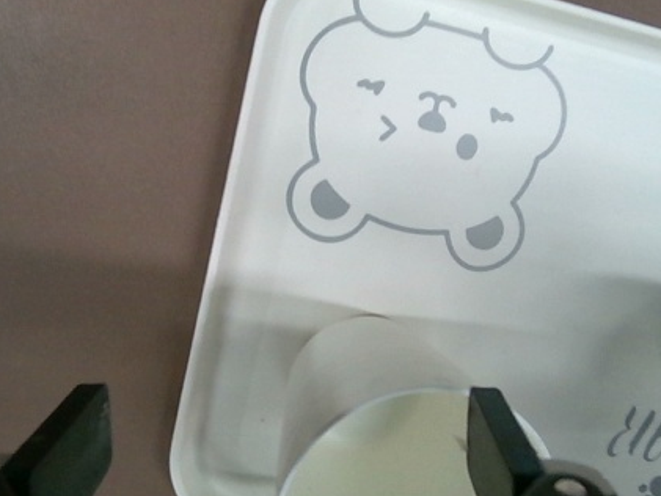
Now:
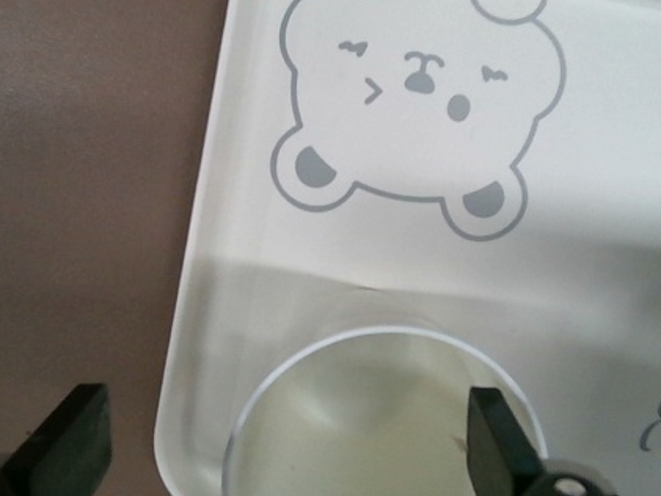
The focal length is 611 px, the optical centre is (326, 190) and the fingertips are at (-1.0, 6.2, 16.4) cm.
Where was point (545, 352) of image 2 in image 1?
[530, 371]
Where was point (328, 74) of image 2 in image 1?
[346, 111]
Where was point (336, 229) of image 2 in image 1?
[347, 259]
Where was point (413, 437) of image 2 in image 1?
[416, 454]
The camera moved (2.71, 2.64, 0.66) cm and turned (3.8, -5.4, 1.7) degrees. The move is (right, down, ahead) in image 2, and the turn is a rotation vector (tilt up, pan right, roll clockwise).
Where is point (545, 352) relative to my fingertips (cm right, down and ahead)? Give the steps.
Match in image 1: (530, 371)
Lens distortion: small
Corrected for the turn = (530, 371) rotated by (-3.8, 5.4, -1.7) degrees = (608, 416)
Parallax in y = 416 − 352 = 64 px
Pixels from centre = 416 − 190 = 226 px
Depth = (focal length × move down − pixels from centre × move ahead) / parallax = (611 × 2.64 − 226 × 0.66) / 64 = (1613.04 − 149.16) / 64 = 1463.88 / 64 = 22.9 cm
Right of the camera = (x − centre x) × depth / focal length = (545 − 326) × 22.9 / 611 = 8.2 cm
Down from the camera = (y − centre y) × depth / focal length = (352 − 190) × 22.9 / 611 = 6.1 cm
Offset = (right, down, depth) − fingertips = (8.2, 6.1, 22.9) − (-1.0, 6.2, 16.4) = (9.2, -0.1, 6.5) cm
If I closed now, would that point be between the fingertips? no
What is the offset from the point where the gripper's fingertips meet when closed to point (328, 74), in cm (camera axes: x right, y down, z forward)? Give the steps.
Match in image 1: (346, 111)
Lens distortion: small
Corrected for the turn = (346, 111) rotated by (-3.8, 5.4, -1.7) degrees = (402, 150)
Parallax in y = 150 − 74 = 76 px
Pixels from centre = 150 − 190 = -40 px
Depth = (focal length × move down − pixels from centre × move ahead) / parallax = (611 × 2.64 − (-40) × 0.66) / 76 = (1613.04 − (-26.4)) / 76 = 1639.44 / 76 = 21.6 cm
Right of the camera = (x − centre x) × depth / focal length = (328 − 326) × 21.6 / 611 = 0.1 cm
Down from the camera = (y − centre y) × depth / focal length = (74 − 190) × 21.6 / 611 = -4.1 cm
Offset = (right, down, depth) − fingertips = (0.1, -4.1, 21.6) − (-1.0, 6.2, 16.4) = (1.1, -10.3, 5.2) cm
If I closed now, would that point be between the fingertips? no
